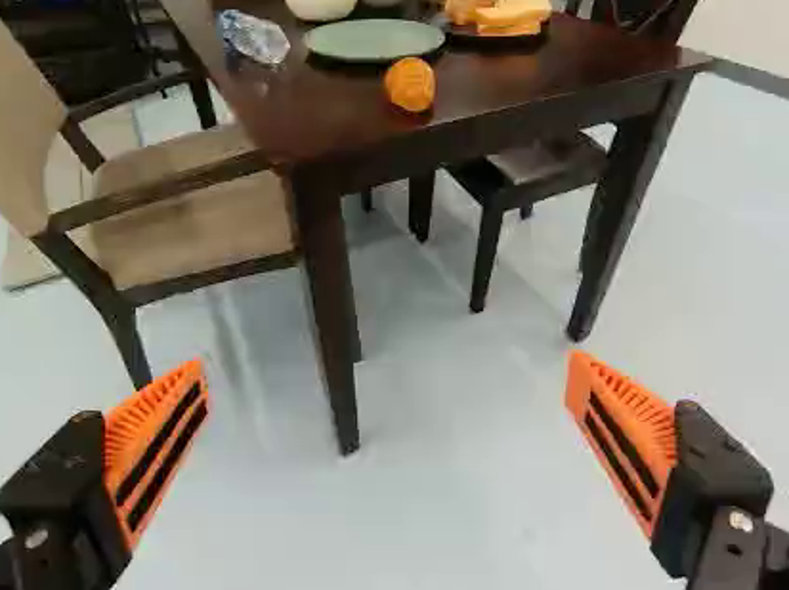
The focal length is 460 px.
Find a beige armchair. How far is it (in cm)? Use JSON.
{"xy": [188, 210], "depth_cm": 89.2}
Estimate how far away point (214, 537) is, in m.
0.844
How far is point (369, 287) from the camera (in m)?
1.353
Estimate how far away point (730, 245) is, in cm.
149.4
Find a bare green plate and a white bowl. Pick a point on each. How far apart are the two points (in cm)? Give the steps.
Bare green plate: pixel (365, 39), depth ≈ 85.0 cm
White bowl: pixel (310, 4), depth ≈ 92.7 cm
Difference across the image ≈ 16.1 cm
Depth difference = 92.7 − 85.0 = 7.7 cm
Total distance = √(difference across the image² + depth difference²) = √(16.1² + 7.7²) = 17.8 cm
